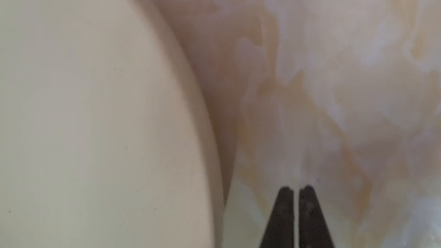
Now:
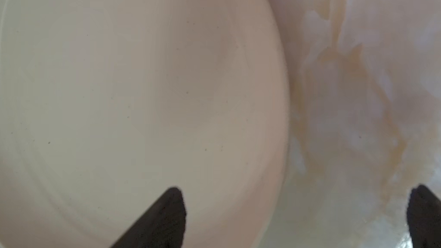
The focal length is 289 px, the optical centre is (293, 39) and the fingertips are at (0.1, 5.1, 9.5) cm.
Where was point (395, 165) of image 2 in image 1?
[363, 211]
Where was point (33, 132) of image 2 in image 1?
out of view
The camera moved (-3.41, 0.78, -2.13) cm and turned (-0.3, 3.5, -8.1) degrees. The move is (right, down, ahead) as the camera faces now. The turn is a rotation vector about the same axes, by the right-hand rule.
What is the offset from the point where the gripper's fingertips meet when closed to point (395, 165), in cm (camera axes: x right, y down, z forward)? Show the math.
Same point in image 1: (363, 211)
Lens distortion: small
With the camera's turn undone = (363, 211) rotated by (0.3, -3.5, 8.1) degrees = (320, 214)
Shift in x = 320 - 395 = -75 px
Pixels from centre = 320 - 293 = 27 px
Depth = (focal length * move right - pixels from centre * move ahead) / shift = (289 * (-3.41) - 27 * (-2.13)) / (-75) = (-985.49 - (-57.51)) / (-75) = -927.98 / (-75) = 12.4 cm
Right of the camera ~ 4.4 cm
Down from the camera ~ 5.0 cm
From the fingertips = (right, down, depth) - fingertips = (4.4, 5.0, 12.4) - (0.1, 5.1, 9.5) = (4.3, -0.1, 2.9) cm
Between the fingers? no
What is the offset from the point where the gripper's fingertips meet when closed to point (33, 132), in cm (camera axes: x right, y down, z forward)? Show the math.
Same point in image 1: out of view, so can't triangulate
Depth ~ 17.9 cm
Right of the camera ~ -16.1 cm
Down from the camera ~ 5.4 cm
From the fingertips = (right, down, depth) - fingertips = (-16.1, 5.4, 17.9) - (0.1, 5.1, 9.5) = (-16.2, 0.3, 8.4) cm
Between the fingers? no
